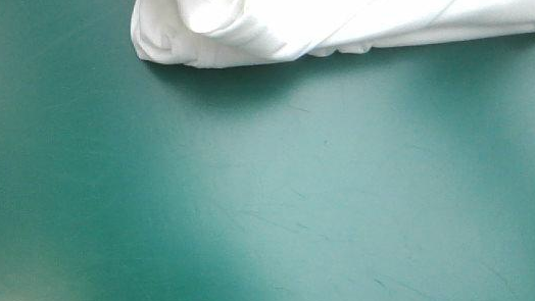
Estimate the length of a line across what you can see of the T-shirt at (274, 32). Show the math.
Actual size ~ 26.4 cm
Edge pixels: (131, 32), (534, 32)
Size in pixels = 534 - 131 = 403 px
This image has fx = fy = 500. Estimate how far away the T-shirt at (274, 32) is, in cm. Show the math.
Distance from the camera = focal length * actual size / size in pixels = 500 * 26.4 / 403 = 32.8 cm
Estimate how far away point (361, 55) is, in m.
0.334
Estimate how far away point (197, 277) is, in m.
0.320
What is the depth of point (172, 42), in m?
0.312
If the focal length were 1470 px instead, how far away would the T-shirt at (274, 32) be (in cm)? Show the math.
Distance from the camera = focal length * actual size / size in pixels = 1470 * 26.4 / 403 = 96.3 cm
